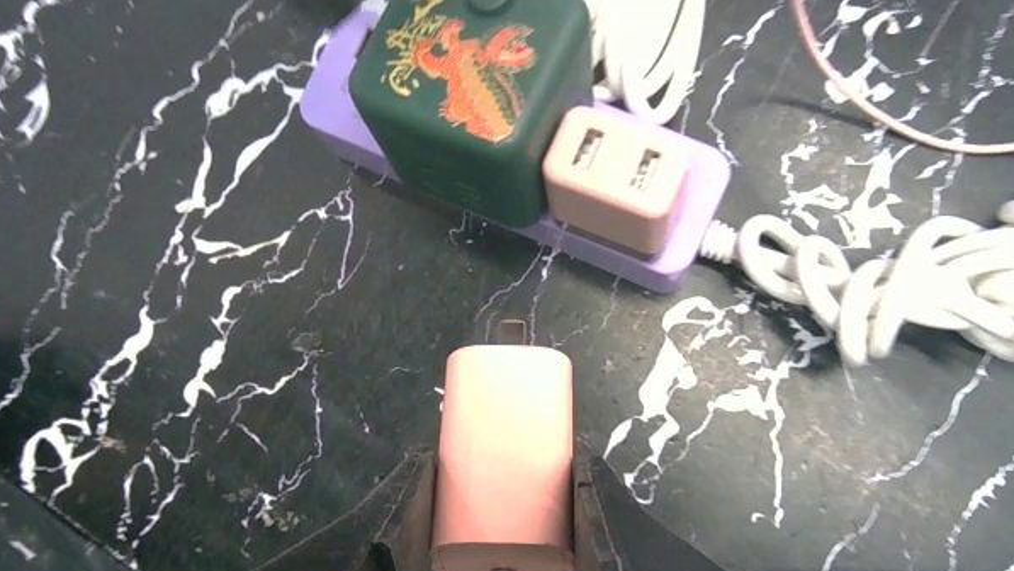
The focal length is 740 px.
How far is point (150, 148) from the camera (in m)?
0.314
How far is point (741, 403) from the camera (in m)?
0.278
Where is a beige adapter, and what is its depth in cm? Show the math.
Pixel: (614, 165)
Edges: (549, 150), (682, 203)
Span in pixels = √((682 − 549)² + (203 − 150)²) = 143 px
Physical span ≈ 4.1 cm
Depth = focal length × physical span / span in pixels = 740 × 4.1 / 143 = 21.2 cm
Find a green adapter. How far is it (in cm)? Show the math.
Pixel: (474, 63)
Edges: (370, 37), (561, 117)
Span in pixels = √((561 − 370)² + (117 − 37)²) = 207 px
Physical span ≈ 5.8 cm
Depth = focal length × physical span / span in pixels = 740 × 5.8 / 207 = 20.7 cm
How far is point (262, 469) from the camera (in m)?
0.297
